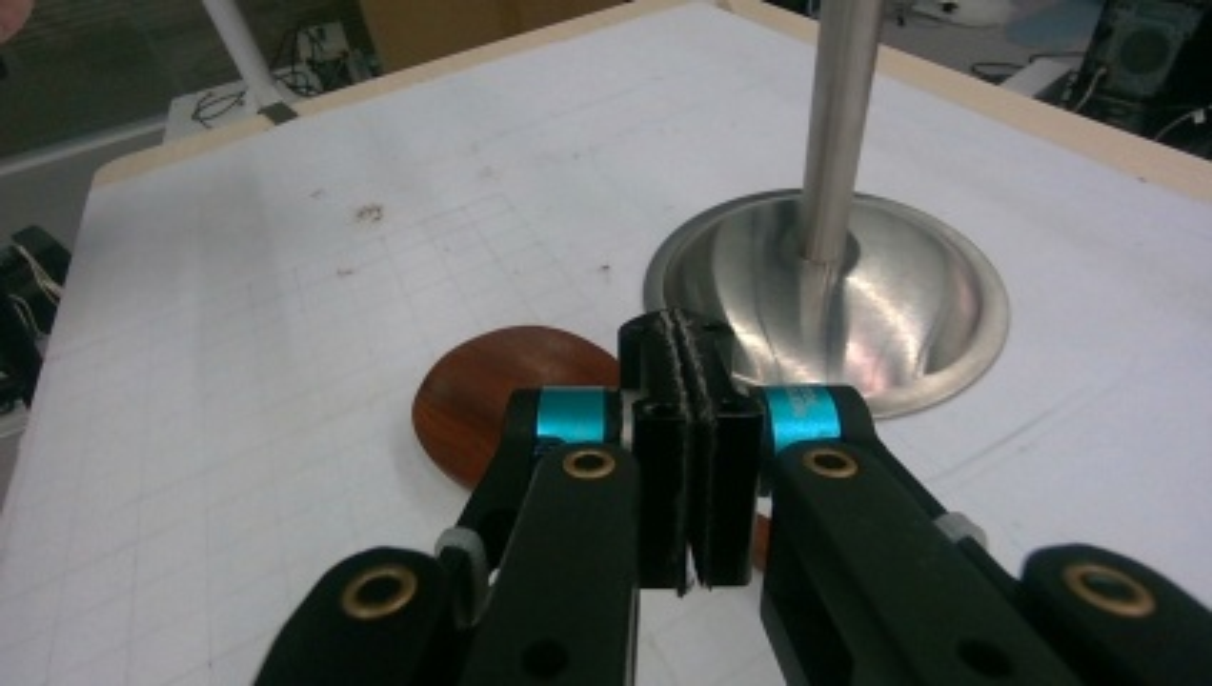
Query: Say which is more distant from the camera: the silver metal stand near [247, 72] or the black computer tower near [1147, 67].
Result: the silver metal stand
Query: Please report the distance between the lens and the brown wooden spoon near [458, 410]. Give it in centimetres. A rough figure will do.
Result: 23 cm
